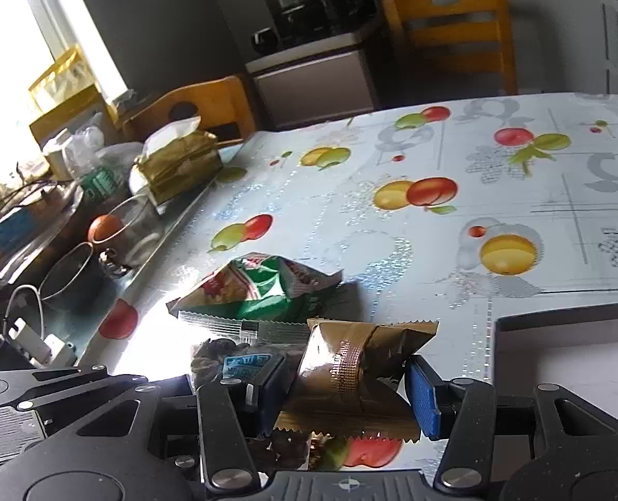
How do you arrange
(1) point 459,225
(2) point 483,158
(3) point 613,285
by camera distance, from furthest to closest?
(2) point 483,158 → (1) point 459,225 → (3) point 613,285

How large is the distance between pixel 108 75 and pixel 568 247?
1286mm

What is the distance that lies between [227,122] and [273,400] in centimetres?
79.2

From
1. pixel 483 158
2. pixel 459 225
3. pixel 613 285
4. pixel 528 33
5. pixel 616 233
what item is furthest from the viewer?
pixel 528 33

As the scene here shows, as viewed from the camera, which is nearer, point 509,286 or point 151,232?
point 509,286

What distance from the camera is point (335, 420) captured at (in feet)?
0.43

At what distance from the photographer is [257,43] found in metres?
1.22

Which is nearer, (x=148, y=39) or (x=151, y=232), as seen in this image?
(x=151, y=232)

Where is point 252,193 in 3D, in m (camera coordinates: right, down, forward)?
(-0.088, -0.088, 0.598)

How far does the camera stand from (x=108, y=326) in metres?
0.44

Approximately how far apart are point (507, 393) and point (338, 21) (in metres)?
1.31

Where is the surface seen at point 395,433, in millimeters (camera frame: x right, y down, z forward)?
(30, 66, 126)

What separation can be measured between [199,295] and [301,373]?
21.2 centimetres

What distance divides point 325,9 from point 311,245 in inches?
43.87

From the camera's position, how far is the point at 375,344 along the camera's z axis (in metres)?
0.14

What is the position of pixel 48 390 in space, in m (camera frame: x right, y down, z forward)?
(-0.131, 0.066, 0.151)

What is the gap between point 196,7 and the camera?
1323mm

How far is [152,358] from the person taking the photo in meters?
0.40

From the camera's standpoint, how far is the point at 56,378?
0.520 feet

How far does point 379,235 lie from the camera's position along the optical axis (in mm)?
414

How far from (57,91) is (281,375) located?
3.986 ft

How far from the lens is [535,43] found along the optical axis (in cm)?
109.0

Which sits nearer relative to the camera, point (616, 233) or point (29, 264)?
point (616, 233)
